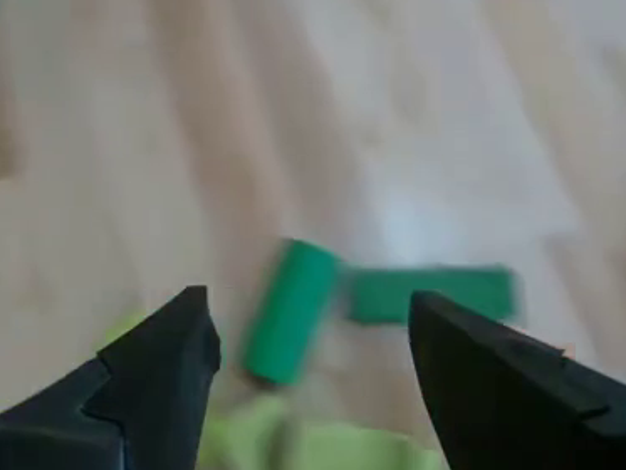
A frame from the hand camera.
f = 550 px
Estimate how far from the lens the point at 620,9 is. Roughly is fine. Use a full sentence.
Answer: The range from the camera to the point at 620,9 is 12 inches.
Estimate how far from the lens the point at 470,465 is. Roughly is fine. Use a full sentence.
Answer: From the viewpoint of this photo, the point at 470,465 is 3 inches away.
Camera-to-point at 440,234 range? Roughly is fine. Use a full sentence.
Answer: The point at 440,234 appears at a camera distance of 11 inches.
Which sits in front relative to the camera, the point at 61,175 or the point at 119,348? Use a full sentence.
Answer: Comparing the point at 61,175 with the point at 119,348, the nearer to the camera is the point at 119,348.
